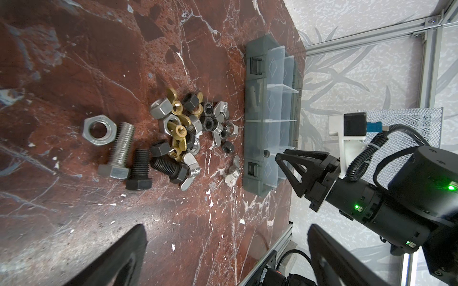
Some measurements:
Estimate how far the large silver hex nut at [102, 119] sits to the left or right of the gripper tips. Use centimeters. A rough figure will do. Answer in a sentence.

Measured sideways from the fingers, the position of the large silver hex nut at [102, 119] is 11 cm to the left.

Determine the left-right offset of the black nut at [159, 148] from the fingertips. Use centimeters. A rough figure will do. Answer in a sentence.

With respect to the gripper tips, the lateral displacement of the black nut at [159, 148] is 7 cm to the left.

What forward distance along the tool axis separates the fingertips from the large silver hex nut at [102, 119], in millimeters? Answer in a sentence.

Along where the gripper points, the separation between its tips and the large silver hex nut at [102, 119] is 72 mm.

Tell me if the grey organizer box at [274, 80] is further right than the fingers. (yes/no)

yes

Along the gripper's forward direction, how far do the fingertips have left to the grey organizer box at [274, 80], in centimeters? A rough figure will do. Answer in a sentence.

Counting only the direction the gripper points, the grey organizer box at [274, 80] is ahead of the jaw tips by 31 cm.

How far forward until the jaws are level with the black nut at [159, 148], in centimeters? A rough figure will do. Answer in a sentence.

Measured along the approach axis, the fingertips are short of the black nut at [159, 148] by 9 cm.

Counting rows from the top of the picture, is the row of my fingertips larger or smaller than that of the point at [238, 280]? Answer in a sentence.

The row number is smaller for the fingertips.

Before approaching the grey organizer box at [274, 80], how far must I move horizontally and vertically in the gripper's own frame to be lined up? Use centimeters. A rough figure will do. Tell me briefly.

It's 10 cm to the right and 4 cm up.

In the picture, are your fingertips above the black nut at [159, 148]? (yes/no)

No.

